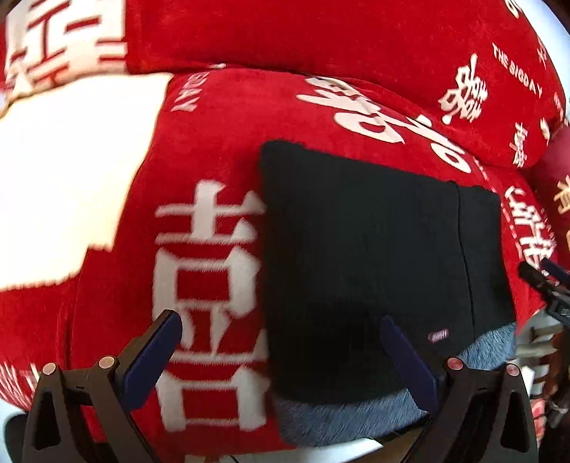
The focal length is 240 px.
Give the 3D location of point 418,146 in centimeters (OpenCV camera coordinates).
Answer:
(21.8, -14.1, 32.6)

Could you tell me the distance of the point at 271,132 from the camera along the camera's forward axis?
24.9 centimetres

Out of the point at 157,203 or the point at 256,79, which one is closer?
the point at 157,203

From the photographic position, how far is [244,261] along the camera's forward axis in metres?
0.17

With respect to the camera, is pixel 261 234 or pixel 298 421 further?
pixel 261 234

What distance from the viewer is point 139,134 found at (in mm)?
217

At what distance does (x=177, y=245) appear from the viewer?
168 millimetres

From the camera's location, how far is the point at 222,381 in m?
0.14

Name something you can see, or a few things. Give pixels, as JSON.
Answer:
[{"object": "folded black pants", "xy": [374, 258]}]

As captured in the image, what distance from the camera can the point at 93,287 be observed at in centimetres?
14.1

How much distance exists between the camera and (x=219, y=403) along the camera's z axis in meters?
0.13

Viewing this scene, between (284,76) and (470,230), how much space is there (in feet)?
1.19

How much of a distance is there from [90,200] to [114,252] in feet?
0.22

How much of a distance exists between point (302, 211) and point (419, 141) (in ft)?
1.07

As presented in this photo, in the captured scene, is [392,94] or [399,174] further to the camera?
[392,94]

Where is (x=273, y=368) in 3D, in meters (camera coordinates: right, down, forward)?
(-0.006, 0.083, 0.127)

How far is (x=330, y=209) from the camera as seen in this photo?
144 mm

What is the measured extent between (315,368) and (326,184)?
0.11 metres
